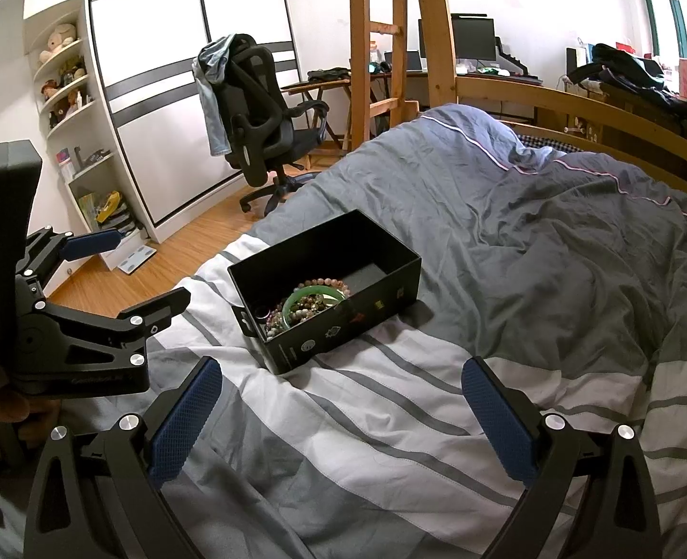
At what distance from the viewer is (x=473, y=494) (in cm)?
14.7

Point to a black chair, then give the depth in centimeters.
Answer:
[267,109], 127.4 centimeters

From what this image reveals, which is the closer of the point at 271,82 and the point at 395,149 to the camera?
the point at 395,149

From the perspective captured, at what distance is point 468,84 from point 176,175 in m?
1.87

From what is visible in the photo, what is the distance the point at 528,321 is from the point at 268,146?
145.6cm

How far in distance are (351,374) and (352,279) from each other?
0.463 feet

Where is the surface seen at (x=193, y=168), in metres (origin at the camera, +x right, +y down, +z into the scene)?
(-1.092, -0.809, 1.845)

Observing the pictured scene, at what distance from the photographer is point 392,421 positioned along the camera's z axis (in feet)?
0.71

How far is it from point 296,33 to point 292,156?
172.1 cm

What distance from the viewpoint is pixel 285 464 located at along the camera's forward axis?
0.20 metres

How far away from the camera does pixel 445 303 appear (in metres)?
0.31

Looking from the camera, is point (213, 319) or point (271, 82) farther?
point (271, 82)

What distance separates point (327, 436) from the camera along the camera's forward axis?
21.3 centimetres

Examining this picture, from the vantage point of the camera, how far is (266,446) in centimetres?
20.7

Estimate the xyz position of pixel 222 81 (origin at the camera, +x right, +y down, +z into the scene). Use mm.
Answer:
(-568, -931, 1080)

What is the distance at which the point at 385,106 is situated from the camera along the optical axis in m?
0.82

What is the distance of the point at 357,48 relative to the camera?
1.961ft

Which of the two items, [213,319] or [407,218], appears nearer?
[213,319]
